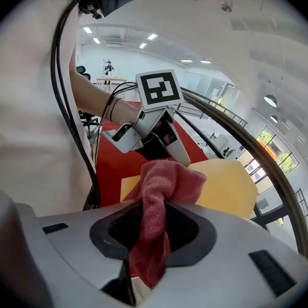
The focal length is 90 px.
Input: What is the depth value of point <87, 110>? [cm]
Output: About 18.6cm.
Input: I'd like the distance from the camera to point <90, 98>. [cm]
Output: The camera is 16.7cm from point <90, 98>.
Input: Distance, point <90, 98> to point <83, 91>? [cm]
Output: Close to 2.7cm.
Input: What is the distance between the camera and point <77, 158>? [cm]
Output: Approximately 16.1cm.
Input: In terms of distance from the camera, does point <105, 94> exceed point <75, 174>?
Output: Yes.
Input: Find the distance between point <83, 91> and the camera. [cm]
Output: Its depth is about 15.7cm.
Input: how far apart point <75, 174> and point <87, 110>
[cm]
Output: About 15.6cm apart.
